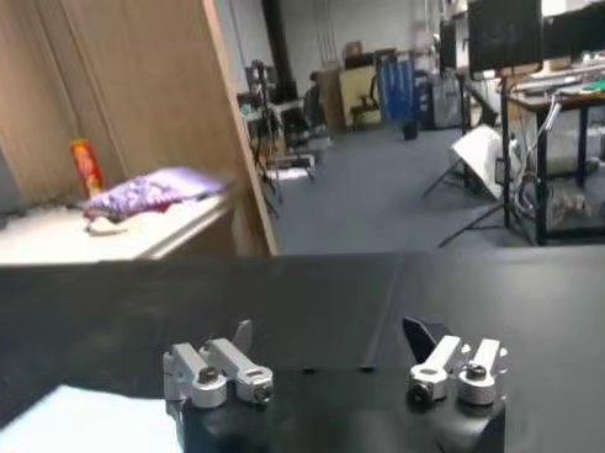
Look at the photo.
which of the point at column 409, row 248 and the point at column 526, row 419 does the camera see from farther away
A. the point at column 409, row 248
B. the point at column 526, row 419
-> A
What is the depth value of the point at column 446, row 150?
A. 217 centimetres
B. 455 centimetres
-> B
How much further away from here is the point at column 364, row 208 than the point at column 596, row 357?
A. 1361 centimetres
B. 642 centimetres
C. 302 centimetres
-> C
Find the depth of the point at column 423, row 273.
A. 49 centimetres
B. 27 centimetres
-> A
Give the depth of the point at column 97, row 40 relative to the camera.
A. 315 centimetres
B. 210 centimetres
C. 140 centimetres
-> C
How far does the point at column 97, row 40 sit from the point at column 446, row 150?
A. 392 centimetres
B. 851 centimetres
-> A
